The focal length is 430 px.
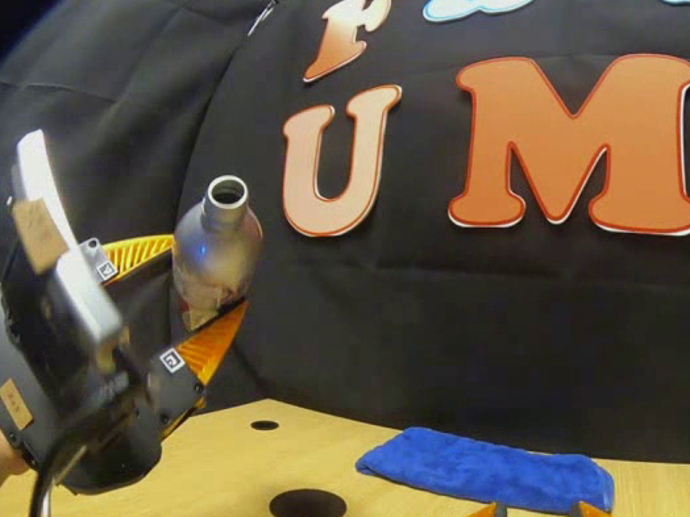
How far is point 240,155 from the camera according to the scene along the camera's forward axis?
930 millimetres

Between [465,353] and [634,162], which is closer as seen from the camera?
[634,162]

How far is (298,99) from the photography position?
0.824 metres

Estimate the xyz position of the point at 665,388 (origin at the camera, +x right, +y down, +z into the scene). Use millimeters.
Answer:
(378, 177, 369)

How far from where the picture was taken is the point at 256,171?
881 mm

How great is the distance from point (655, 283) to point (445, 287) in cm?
28.6

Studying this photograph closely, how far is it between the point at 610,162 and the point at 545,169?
3.32 inches

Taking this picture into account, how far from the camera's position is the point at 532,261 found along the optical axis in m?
0.491

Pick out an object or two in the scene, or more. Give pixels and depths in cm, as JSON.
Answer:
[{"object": "blue cloth", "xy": [482, 470], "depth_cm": 42.8}]

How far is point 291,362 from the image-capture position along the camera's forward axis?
0.792 metres

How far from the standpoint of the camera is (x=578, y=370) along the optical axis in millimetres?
447

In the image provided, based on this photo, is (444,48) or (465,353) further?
(444,48)

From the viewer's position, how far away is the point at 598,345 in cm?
43.0

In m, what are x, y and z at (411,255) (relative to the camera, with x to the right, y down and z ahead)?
(0.098, -0.004, 0.616)

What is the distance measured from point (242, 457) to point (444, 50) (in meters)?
0.764

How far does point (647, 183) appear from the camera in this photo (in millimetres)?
391

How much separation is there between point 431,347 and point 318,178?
396mm

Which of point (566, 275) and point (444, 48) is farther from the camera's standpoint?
point (444, 48)
